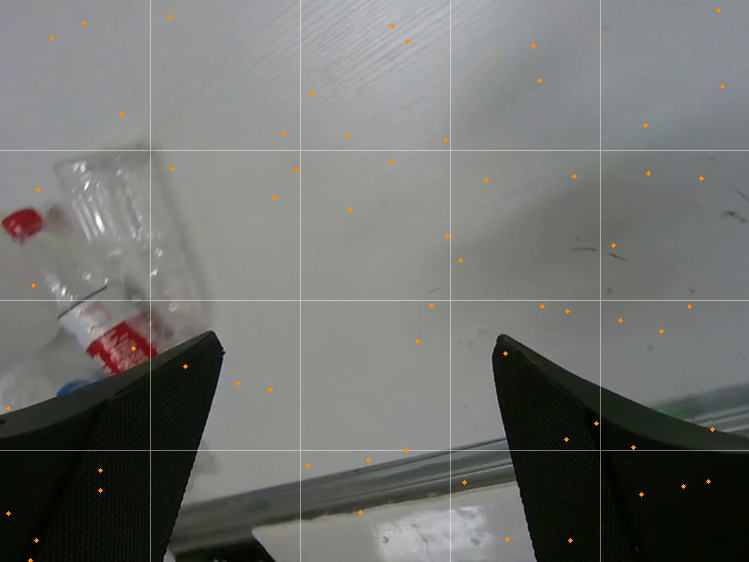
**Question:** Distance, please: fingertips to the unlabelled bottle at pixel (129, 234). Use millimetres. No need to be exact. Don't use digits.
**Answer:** three hundred eighty-one millimetres

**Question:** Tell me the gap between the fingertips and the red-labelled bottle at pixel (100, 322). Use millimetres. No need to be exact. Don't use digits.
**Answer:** three hundred eighty-five millimetres

